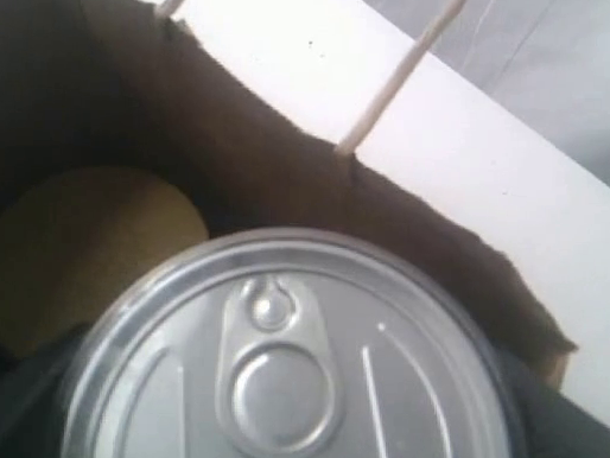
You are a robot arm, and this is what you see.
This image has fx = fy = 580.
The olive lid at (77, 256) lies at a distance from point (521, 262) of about 33 centimeters.
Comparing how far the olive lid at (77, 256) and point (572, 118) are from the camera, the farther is point (572, 118).
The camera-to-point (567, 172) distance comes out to 48 centimeters.
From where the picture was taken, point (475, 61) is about 63 centimeters away.
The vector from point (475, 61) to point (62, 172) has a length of 51 centimeters.
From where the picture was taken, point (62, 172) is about 24 centimeters away.
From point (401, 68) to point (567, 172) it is 16 centimeters.
